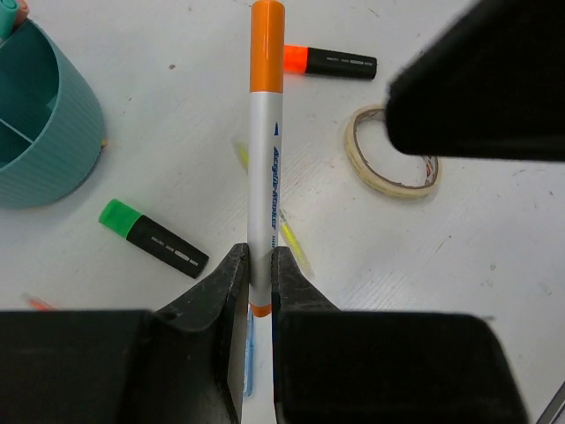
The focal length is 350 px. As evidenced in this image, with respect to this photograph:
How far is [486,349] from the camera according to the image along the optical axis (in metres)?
0.033

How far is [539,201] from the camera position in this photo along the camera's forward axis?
0.340 m

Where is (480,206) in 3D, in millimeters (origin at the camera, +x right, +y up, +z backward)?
(201, 9, -338)

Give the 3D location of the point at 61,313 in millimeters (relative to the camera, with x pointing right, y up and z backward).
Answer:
(-22, -10, -35)

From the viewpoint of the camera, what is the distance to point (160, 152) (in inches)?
13.50

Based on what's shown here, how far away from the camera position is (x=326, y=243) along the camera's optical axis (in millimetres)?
328

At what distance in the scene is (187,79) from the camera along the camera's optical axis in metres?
0.360

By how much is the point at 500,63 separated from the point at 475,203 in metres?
0.340

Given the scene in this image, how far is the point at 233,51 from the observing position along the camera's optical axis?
0.368m

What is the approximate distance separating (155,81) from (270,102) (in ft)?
0.918

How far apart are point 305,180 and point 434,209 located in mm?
129

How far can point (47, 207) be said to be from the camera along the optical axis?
12.95 inches

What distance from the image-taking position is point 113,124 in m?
0.348

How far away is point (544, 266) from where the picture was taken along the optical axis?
12.88 inches

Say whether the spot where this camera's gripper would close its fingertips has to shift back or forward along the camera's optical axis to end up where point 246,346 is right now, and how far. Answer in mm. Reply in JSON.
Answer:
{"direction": "back", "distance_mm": 51}

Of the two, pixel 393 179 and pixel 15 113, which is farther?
pixel 393 179

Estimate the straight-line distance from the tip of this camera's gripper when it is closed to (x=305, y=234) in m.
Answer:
0.183

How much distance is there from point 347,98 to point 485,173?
0.521 ft

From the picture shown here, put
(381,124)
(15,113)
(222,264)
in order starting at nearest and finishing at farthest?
(222,264), (15,113), (381,124)

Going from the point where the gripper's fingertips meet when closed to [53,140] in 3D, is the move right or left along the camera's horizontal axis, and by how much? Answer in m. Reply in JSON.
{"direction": "left", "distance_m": 0.160}

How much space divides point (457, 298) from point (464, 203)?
3.62 inches

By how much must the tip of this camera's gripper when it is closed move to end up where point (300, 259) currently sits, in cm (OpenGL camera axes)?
(2.8, -2.4, -17.1)

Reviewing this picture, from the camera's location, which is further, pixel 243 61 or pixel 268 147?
pixel 243 61

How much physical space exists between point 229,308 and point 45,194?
0.933 feet

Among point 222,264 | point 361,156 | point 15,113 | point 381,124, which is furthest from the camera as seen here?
point 381,124

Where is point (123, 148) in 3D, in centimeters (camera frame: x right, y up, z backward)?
(-15.2, 6.6, -34.3)

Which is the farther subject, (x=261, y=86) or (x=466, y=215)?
(x=466, y=215)
